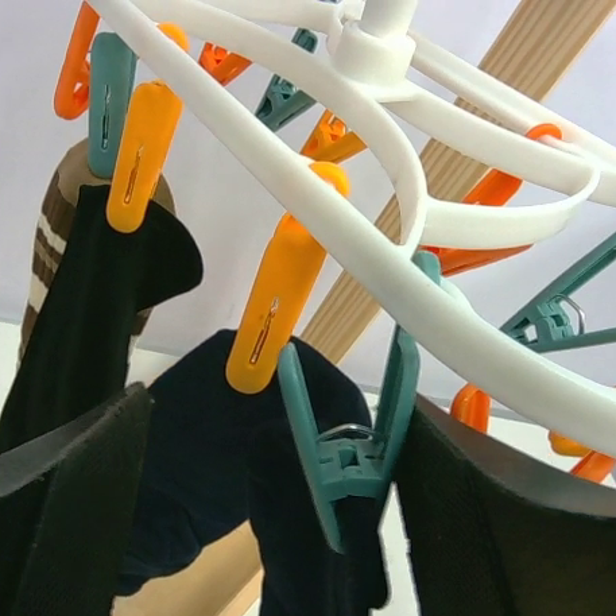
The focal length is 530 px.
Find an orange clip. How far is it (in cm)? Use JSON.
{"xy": [154, 107], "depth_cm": 18.0}
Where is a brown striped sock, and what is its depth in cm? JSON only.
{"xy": [73, 174], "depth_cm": 22.4}
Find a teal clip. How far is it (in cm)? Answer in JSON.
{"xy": [539, 324], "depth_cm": 18.9}
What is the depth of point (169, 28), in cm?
16.8
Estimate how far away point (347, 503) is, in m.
0.124
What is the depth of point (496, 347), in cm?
9.5
